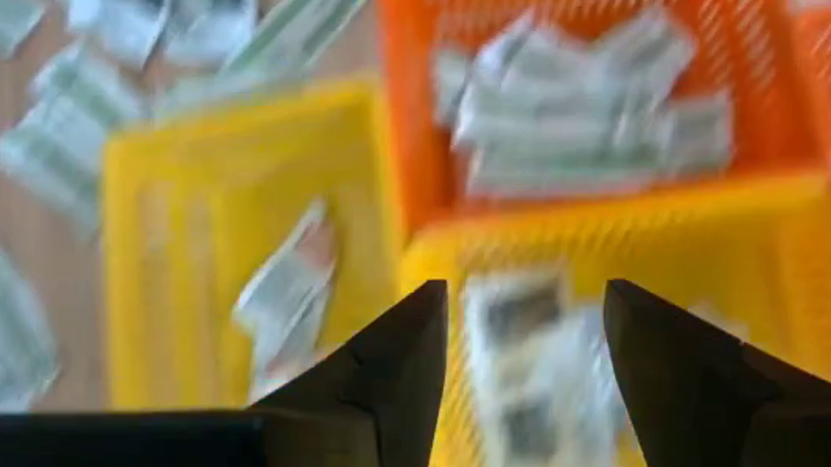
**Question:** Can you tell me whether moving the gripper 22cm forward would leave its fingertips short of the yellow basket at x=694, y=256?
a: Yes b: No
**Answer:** b

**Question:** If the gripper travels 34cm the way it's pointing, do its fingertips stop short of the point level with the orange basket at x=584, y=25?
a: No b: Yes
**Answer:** a

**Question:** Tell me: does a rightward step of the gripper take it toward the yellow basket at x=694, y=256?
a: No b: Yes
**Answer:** b

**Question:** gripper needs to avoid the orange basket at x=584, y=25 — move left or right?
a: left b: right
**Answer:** a

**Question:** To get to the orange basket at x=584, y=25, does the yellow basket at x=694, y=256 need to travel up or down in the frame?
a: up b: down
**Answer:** a

